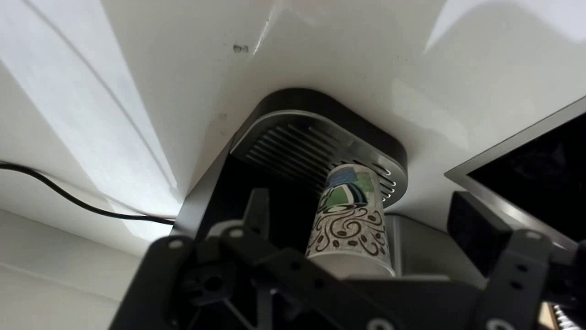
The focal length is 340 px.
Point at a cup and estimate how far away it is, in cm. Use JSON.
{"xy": [350, 228], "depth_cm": 30.4}
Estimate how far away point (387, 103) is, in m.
0.346
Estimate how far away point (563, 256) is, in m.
0.113
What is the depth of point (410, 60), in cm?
30.5
